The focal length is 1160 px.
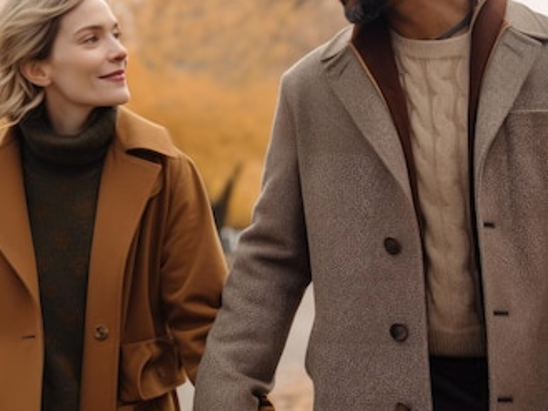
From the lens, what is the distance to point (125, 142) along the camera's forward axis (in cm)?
340

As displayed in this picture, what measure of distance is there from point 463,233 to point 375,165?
0.27 m

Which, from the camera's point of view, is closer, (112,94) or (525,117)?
(525,117)

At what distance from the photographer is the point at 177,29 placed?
25.2m

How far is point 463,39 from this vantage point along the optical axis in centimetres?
290

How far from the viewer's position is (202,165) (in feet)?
91.8

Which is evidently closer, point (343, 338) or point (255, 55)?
point (343, 338)

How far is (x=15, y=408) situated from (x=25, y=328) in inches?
8.6

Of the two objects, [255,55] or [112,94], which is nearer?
[112,94]

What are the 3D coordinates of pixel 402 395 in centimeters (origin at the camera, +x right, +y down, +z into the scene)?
(30, 45, 278)

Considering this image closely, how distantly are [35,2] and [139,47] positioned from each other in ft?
73.7

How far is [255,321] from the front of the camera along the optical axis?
307 centimetres

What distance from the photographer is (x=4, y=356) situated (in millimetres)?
3190

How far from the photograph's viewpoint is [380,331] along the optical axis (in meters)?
2.81

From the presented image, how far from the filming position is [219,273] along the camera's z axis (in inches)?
135

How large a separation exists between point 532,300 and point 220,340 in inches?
32.7

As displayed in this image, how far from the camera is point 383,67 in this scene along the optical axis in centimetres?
292

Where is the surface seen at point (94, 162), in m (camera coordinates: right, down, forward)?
(-0.53, -0.13, 3.38)

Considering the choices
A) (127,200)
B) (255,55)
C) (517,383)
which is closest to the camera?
(517,383)

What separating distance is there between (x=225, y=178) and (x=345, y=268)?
30613 millimetres

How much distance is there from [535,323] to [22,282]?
1.40 meters

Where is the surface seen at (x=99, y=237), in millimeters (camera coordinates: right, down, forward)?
(-494, 90, 3254)

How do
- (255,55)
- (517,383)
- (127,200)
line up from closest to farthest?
(517,383)
(127,200)
(255,55)
